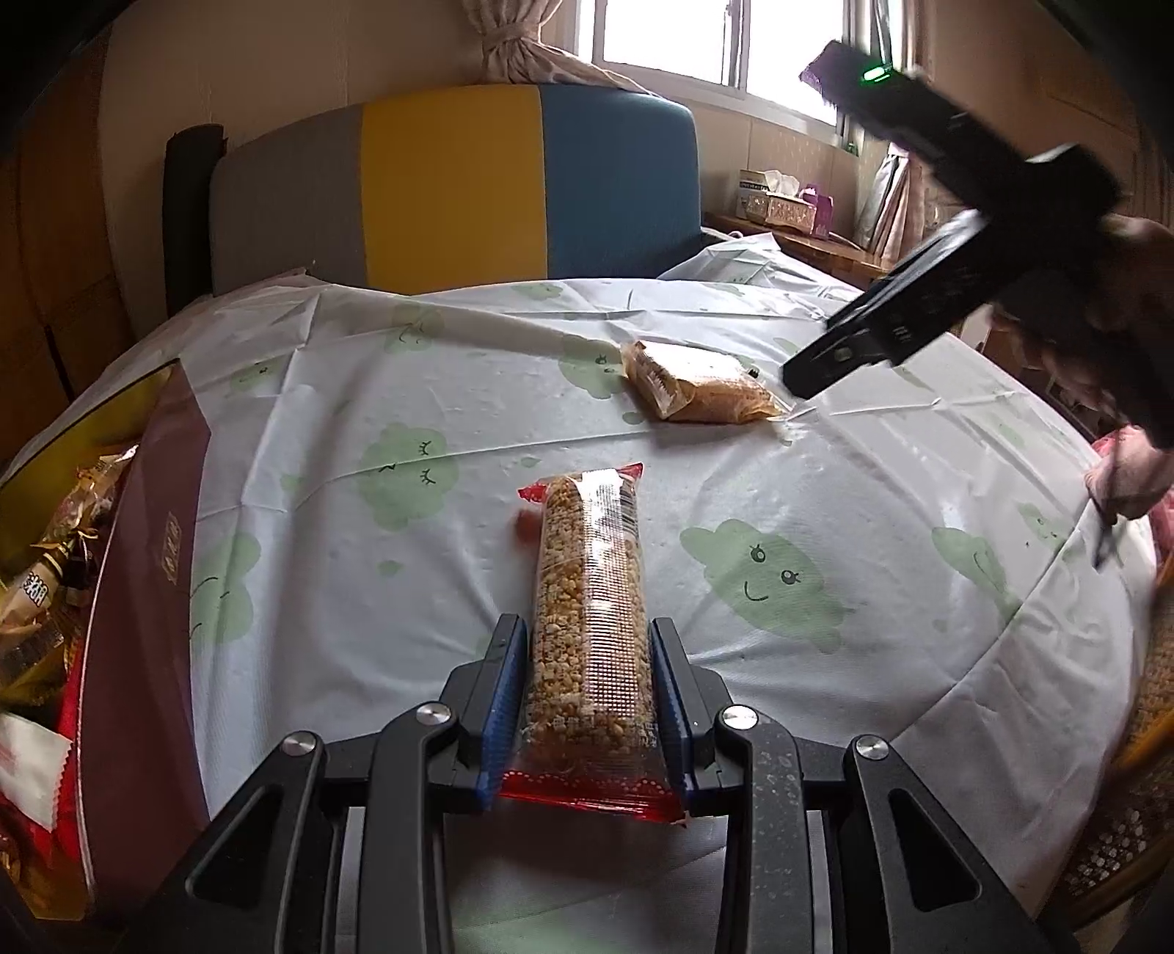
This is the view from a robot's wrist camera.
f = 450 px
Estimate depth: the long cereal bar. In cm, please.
The scene depth at the long cereal bar is 9.2 cm.
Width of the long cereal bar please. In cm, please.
The physical width of the long cereal bar comes out to 2.7 cm.
